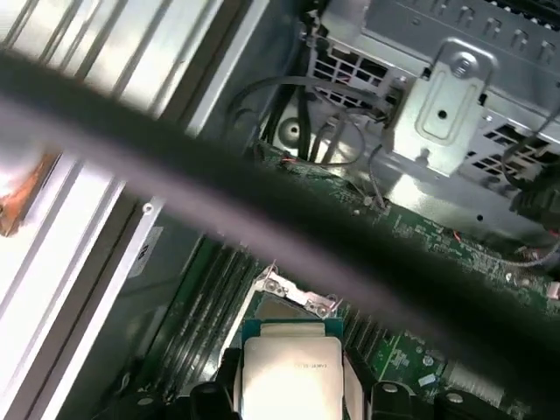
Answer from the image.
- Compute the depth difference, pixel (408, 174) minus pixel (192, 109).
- 164 millimeters
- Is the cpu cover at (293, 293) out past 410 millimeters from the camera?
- nope
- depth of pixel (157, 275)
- 225 millimeters
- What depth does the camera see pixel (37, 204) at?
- 318 millimeters
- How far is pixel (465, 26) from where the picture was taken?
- 224 millimeters
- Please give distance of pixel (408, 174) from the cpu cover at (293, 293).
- 149 millimeters
